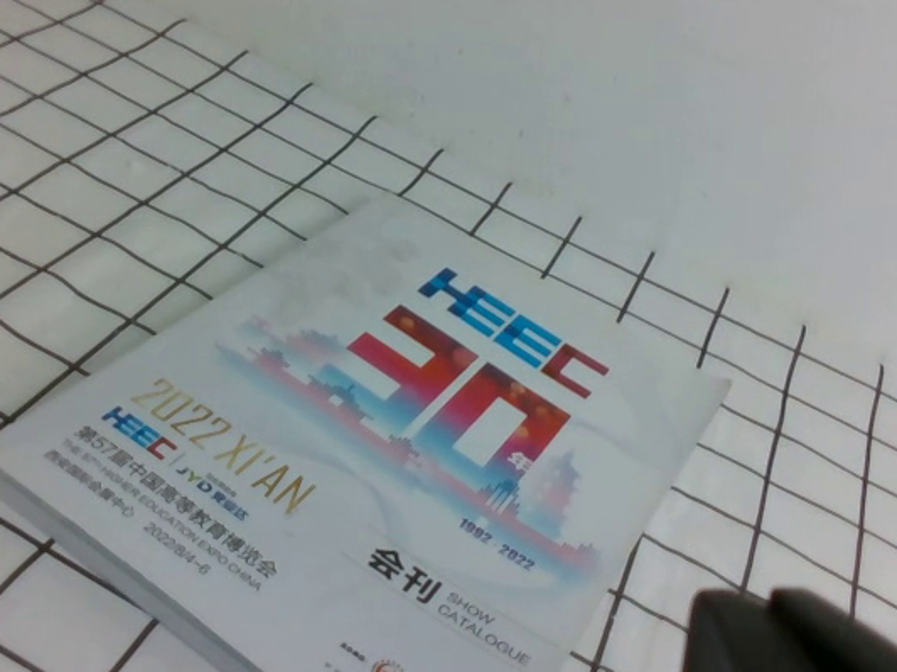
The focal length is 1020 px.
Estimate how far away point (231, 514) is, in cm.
38.0
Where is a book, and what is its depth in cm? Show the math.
Pixel: (373, 472)
Edges: (173, 325), (594, 614)
Size in the image = √((594 − 173)² + (614 − 325)²) = 511 px
Physical size ≈ 21.3 cm
Depth = focal length × physical size ÷ size in the image = 1020 × 21.3 ÷ 511 = 42.5 cm
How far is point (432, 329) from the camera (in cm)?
49.7
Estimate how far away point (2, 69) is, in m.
0.58
